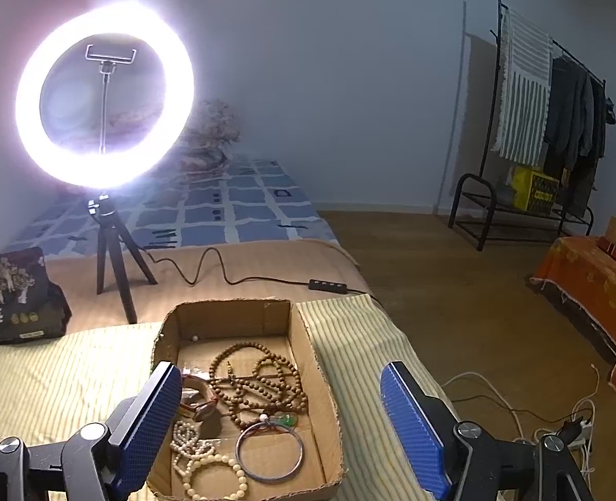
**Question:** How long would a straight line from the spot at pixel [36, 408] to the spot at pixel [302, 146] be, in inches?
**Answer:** ~66.0 inches

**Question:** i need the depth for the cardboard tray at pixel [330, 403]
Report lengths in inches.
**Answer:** ~11.2 inches

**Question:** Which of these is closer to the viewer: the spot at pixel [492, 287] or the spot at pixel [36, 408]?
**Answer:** the spot at pixel [36, 408]

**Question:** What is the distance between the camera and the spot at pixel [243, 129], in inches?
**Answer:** ~62.6 inches

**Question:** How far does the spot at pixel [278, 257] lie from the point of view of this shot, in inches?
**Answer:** ~26.3 inches

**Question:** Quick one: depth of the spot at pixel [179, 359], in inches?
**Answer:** ~14.8 inches

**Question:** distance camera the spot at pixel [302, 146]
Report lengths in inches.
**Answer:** ~67.5 inches

